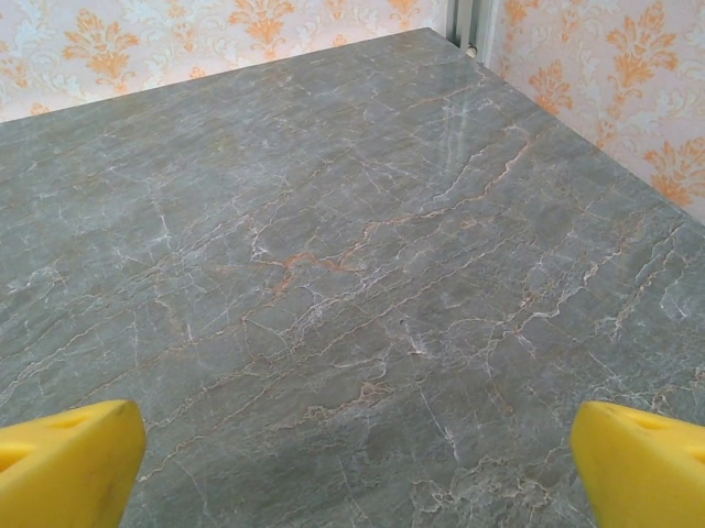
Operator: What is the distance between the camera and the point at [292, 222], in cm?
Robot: ~24.9 cm.
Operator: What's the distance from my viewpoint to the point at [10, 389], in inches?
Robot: ~7.4 in.
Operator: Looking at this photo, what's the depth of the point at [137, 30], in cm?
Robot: ~36.7 cm.
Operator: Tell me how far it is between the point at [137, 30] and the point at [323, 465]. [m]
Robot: ~0.388 m.
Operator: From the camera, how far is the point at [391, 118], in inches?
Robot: ~12.5 in.
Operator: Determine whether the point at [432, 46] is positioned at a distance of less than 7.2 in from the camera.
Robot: No.
